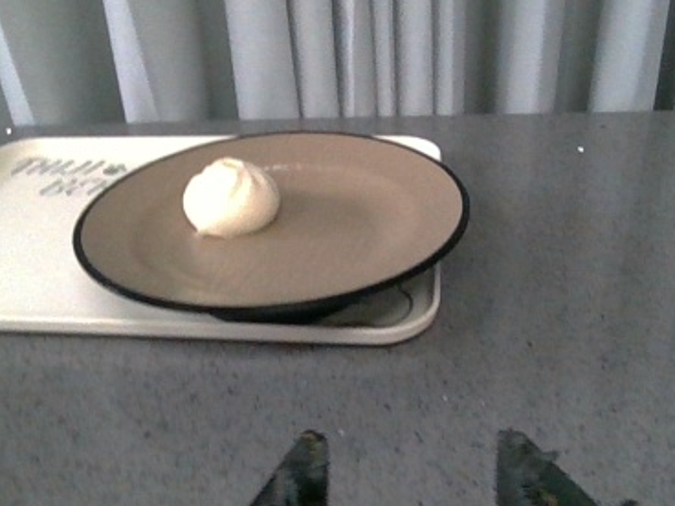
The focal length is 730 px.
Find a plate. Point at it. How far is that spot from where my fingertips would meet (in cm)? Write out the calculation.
Where the fingertips would meet: pixel (395, 451), depth: about 10.0 cm
Plate: pixel (371, 209), depth: about 46.6 cm
Ahead = object depth - fingertip depth = 46.6 - 10.0 = 36.6 cm
Right of the fingertips: about 1.3 cm
Down from the fingertips: about -7.2 cm
Distance = sqrt(ahead^2 + right^2 + down^2) = sqrt(36.6^2 + 1.3^2 + (-7.2)^2) = 37.3 cm
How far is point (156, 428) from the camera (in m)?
0.341
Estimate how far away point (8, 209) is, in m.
0.550
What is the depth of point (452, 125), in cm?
66.5
